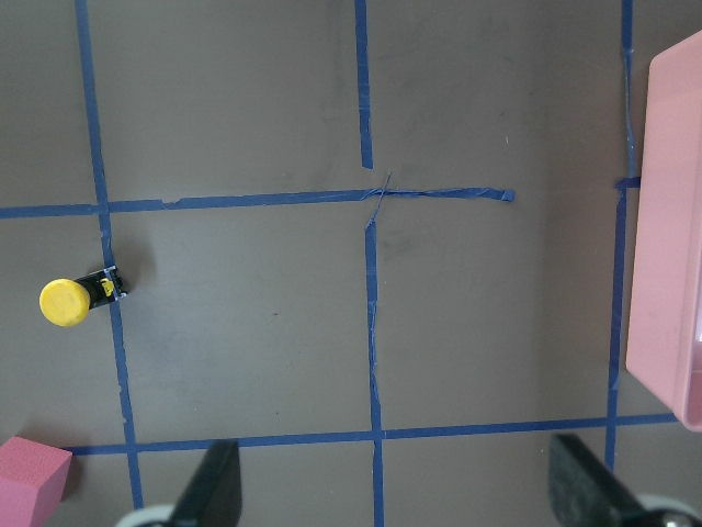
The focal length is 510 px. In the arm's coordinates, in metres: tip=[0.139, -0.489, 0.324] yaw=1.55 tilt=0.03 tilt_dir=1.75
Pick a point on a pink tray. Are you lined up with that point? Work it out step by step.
Pink tray: pixel (664, 354)
Going straight down, the gripper lands at: (358, 293)
Gap right in the image ~ 0.256 m
Gap up in the image ~ -0.049 m
Image right, in the arm's axes = (cos(yaw), sin(yaw)) = (cos(1.55), sin(1.55)) = (0.021, 1.000)
Image up, in the arm's axes = (-sin(yaw), cos(yaw)) = (-1.000, 0.021)
Move = gap right * image right + gap up * image up = 0.256 * (0.021, 1.000) + (-0.049) * (-1.000, 0.021) = (0.054, 0.255) m
Target = tip + move = (0.139, -0.489) + (0.054, 0.255) = (0.193, -0.234) m
Distance to move = sqrt(0.054**2 + 0.255**2) = 0.261 m
Lined up (within 0.02 m)? 0.261 >= 0.02, so no
